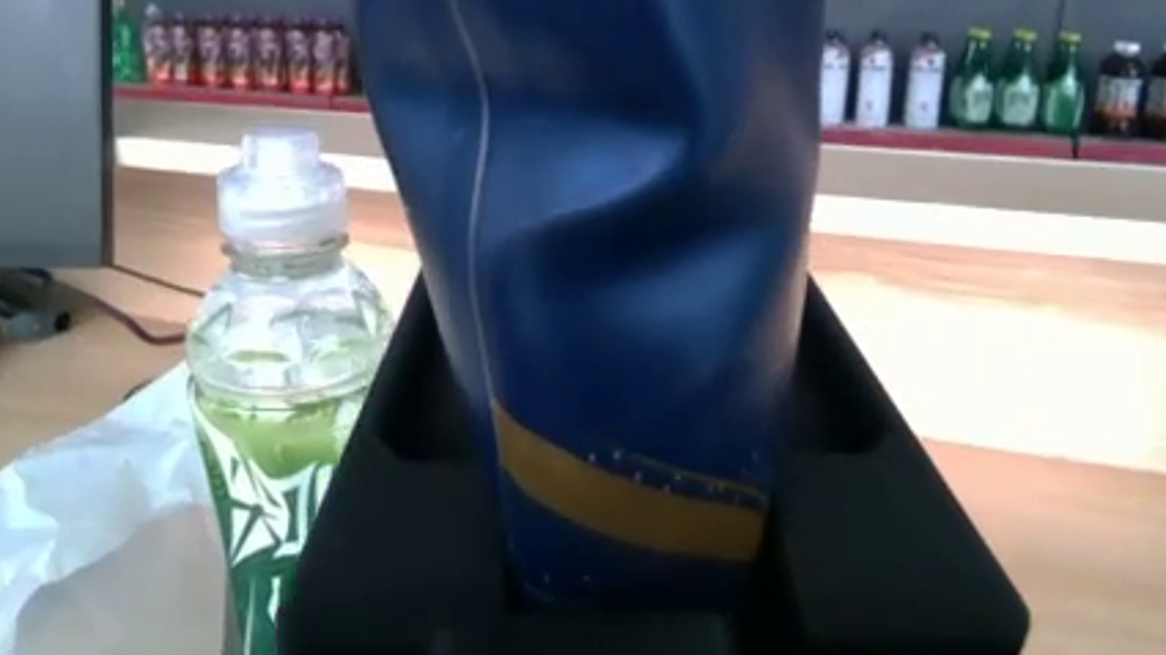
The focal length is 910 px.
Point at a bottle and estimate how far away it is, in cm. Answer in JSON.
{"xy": [925, 86], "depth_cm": 187.5}
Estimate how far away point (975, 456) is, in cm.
57.1
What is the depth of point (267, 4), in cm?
228.5
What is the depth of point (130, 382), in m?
0.68
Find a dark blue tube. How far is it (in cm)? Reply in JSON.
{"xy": [547, 61], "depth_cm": 5.5}
